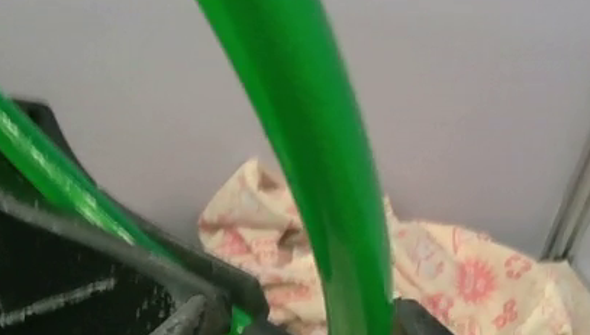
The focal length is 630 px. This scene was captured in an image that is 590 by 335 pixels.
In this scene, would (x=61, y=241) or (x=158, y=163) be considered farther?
(x=158, y=163)

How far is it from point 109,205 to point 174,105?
1.487 feet

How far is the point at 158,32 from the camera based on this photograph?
59.7 centimetres

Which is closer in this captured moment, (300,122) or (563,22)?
(300,122)

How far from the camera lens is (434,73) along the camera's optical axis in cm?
66.4

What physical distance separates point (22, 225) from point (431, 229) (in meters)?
0.569

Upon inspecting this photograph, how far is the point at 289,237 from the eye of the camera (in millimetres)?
656

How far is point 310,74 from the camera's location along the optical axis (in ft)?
0.237

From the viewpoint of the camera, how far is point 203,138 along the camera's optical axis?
66.0 centimetres

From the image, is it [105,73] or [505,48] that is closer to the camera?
[105,73]

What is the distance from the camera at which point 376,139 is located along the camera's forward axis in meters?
0.695

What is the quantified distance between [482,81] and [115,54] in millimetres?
376

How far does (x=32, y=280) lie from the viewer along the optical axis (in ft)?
0.609

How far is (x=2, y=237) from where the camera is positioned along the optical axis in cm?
19.0

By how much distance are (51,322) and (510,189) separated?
670 millimetres

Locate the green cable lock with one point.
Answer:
(277,92)

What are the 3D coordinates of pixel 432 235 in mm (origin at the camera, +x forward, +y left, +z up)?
(690, -154, -76)

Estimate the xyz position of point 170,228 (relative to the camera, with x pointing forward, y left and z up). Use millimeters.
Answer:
(710, 139, -69)
